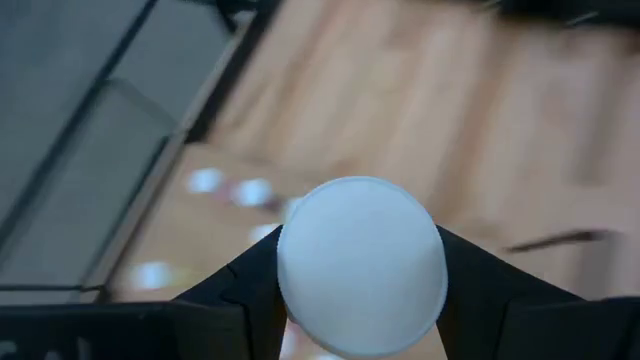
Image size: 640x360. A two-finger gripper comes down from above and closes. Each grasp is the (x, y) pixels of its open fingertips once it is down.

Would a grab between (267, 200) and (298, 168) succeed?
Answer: No

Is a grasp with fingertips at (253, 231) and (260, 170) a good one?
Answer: Yes

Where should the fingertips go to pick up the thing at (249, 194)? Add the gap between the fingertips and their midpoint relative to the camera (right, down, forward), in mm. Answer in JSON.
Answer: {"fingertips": [[248, 219], [276, 181]], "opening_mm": 50, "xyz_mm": [-65, 19, 347]}

